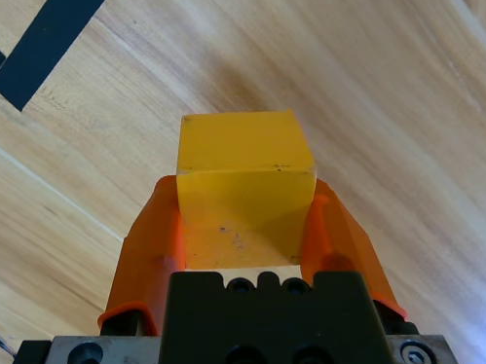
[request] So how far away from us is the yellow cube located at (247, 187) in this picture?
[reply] 4.6 inches
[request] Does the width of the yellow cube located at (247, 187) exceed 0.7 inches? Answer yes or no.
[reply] yes
